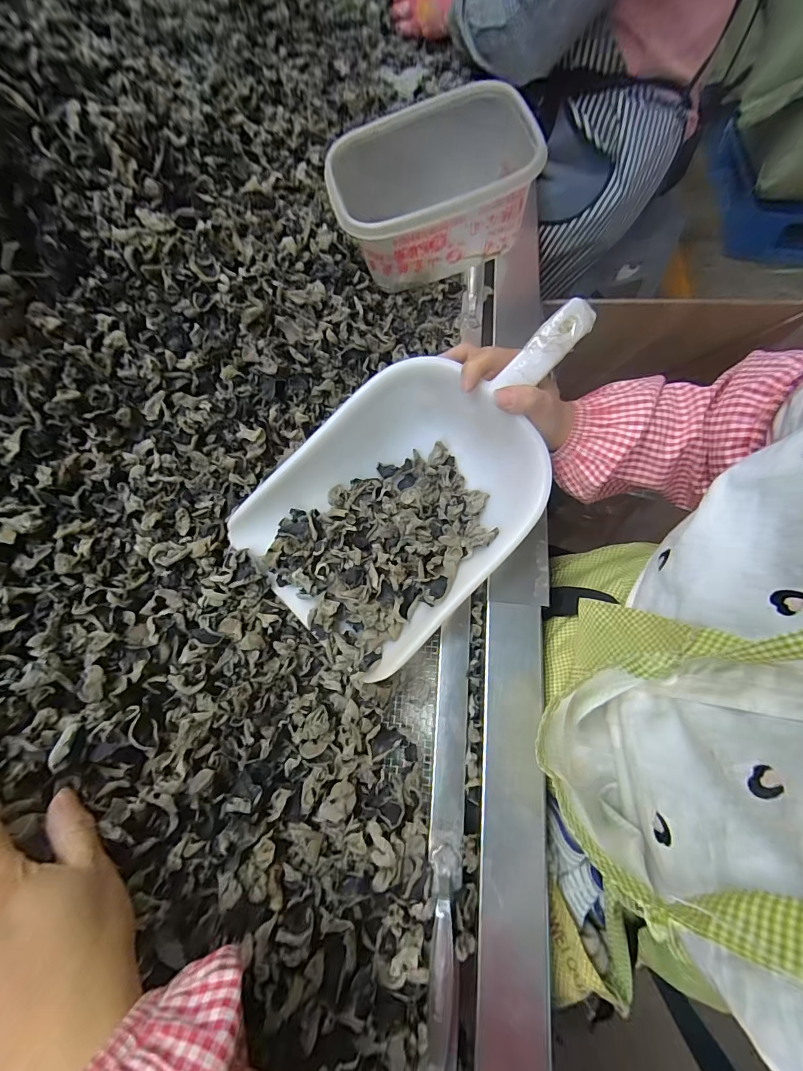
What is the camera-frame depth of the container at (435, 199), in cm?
44.9
